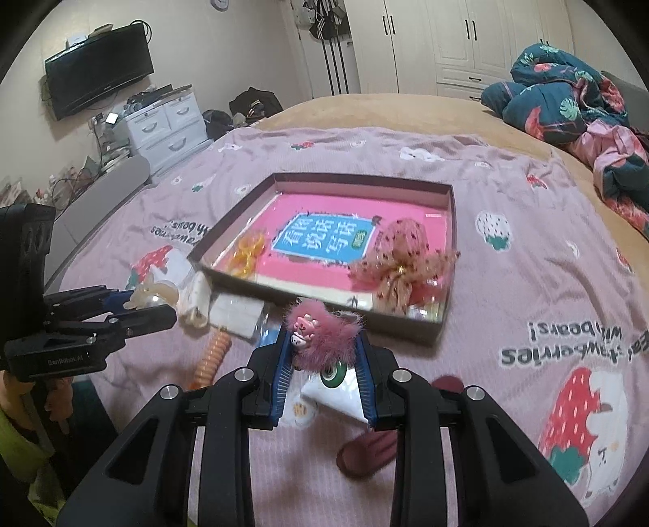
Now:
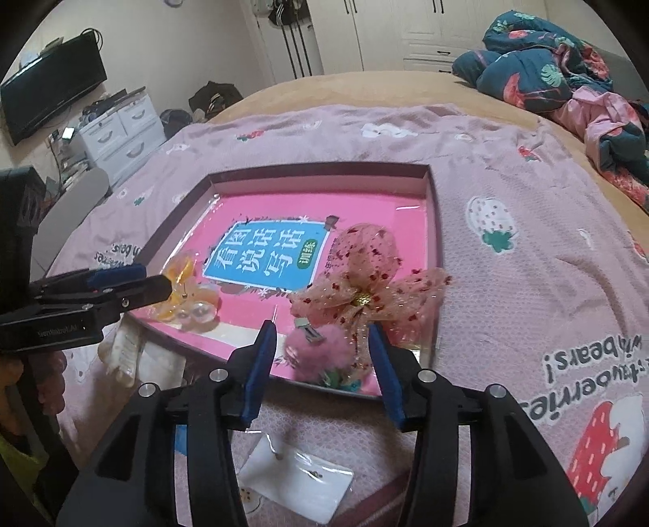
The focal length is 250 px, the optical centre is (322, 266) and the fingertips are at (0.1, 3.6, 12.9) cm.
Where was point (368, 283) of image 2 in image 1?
[406, 258]
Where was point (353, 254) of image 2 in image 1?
[398, 237]
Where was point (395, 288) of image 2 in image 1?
[424, 261]
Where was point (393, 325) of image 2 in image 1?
[422, 284]
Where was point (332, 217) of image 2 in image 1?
[376, 217]
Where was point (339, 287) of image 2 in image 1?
[387, 258]
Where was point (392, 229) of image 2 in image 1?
[423, 224]
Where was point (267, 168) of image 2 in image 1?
[323, 175]
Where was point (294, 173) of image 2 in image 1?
[346, 181]
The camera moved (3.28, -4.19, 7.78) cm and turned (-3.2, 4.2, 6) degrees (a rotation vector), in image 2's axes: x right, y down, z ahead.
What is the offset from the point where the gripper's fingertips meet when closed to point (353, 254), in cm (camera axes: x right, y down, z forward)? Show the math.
Same point in image 1: (398, 237)
Lens distortion: small
With the camera's turn undone = (398, 237) rotated by (3.2, -4.2, -6) degrees = (375, 217)
Shift in y = 217 - 254 = -37 px
Pixels from centre = 217 - 266 = -49 px
Depth = (focal length × move down - pixels from centre × move ahead) / shift = (250 × (-4.19) - (-49) × 7.78) / (-37) = (-1047.5 - (-381.22)) / (-37) = -666.28 / (-37) = 18.0 cm
Right of the camera = (x - centre x) × depth / focal length = (353 - 322) × 18.0 / 250 = 2.2 cm
Down from the camera = (y - centre y) × depth / focal length = (254 - 266) × 18.0 / 250 = -0.9 cm
From the fingertips = (right, down, depth) - fingertips = (2.2, -0.9, 18.0) - (0.1, 3.6, 12.9) = (2.1, -4.5, 5.1) cm
Would closing now pinch that exact spot? no
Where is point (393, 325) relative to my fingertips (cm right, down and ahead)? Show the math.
Same point in image 1: (422, 284)
Lens distortion: small
With the camera's turn undone = (422, 284) rotated by (3.2, -4.2, -6) degrees = (402, 260)
Shift in y = 260 - 325 = -65 px
Pixels from centre = 260 - 266 = -6 px
Depth = (focal length × move down - pixels from centre × move ahead) / shift = (250 × (-4.19) - (-6) × 7.78) / (-65) = (-1047.5 - (-46.68)) / (-65) = -1000.82 / (-65) = 15.4 cm
Right of the camera ≈ 4.6 cm
Down from the camera ≈ 3.8 cm
From the fingertips = (right, down, depth) - fingertips = (4.6, 3.8, 15.4) - (0.1, 3.6, 12.9) = (4.5, 0.2, 2.5) cm
Would closing now pinch that exact spot? no
